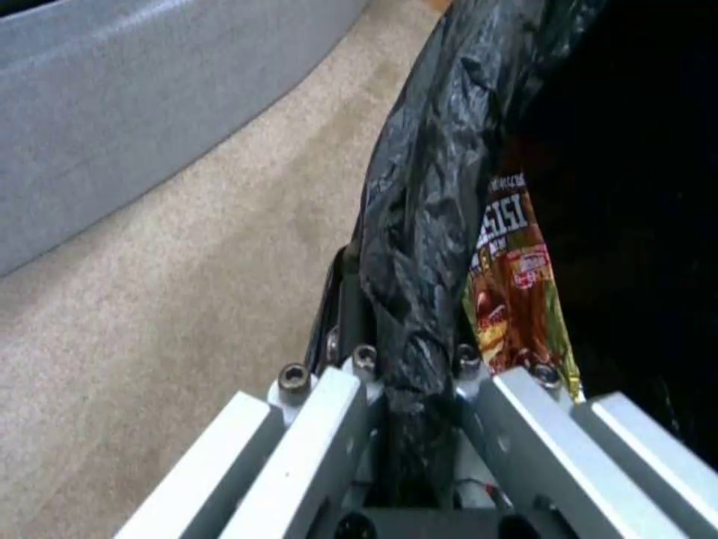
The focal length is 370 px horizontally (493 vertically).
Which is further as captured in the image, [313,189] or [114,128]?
[313,189]

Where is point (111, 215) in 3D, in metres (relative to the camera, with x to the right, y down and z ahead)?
(-0.319, -0.053, 0.468)

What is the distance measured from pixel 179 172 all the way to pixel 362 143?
279 millimetres

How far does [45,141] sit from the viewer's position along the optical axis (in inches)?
14.17

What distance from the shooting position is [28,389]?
37.5cm

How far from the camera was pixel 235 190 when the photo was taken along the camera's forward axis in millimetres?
519

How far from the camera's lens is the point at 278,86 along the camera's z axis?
571 mm

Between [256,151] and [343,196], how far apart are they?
0.467 ft

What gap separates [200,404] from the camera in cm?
40.1

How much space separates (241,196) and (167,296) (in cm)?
14.4

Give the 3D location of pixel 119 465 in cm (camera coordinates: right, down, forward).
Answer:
(-24.1, 14.7, 36.5)

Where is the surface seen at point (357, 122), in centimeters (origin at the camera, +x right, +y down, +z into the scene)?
(-0.1, -18.7, 61.8)

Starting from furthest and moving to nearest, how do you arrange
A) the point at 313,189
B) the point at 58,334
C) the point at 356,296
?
1. the point at 313,189
2. the point at 58,334
3. the point at 356,296

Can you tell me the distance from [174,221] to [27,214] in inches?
5.76

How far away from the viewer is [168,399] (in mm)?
397

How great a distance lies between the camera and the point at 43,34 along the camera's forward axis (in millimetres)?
322

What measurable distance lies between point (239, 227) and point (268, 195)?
0.187 feet

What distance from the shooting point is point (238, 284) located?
0.465m

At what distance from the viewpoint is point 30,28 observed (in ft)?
1.039

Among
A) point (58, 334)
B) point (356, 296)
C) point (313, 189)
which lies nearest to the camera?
point (356, 296)

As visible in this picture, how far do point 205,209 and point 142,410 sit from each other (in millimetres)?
208

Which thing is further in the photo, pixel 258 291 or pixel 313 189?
pixel 313 189

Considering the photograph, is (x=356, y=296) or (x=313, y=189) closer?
(x=356, y=296)
